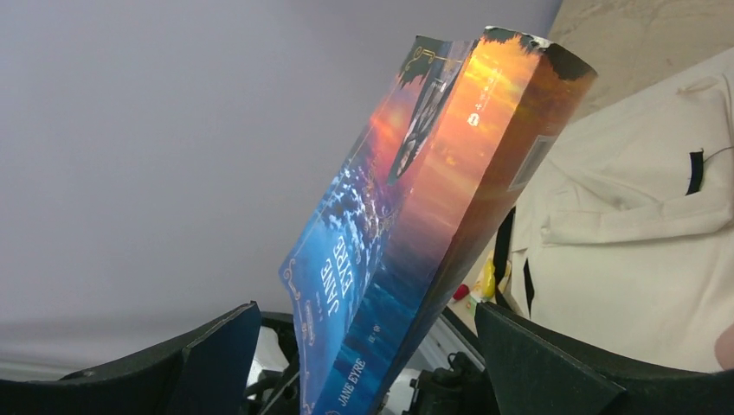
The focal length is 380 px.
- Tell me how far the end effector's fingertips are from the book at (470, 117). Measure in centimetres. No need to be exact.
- It's 8 centimetres.
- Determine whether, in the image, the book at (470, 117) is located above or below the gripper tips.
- In the image, the book at (470, 117) is above the gripper tips.
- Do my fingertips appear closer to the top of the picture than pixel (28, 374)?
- Yes.
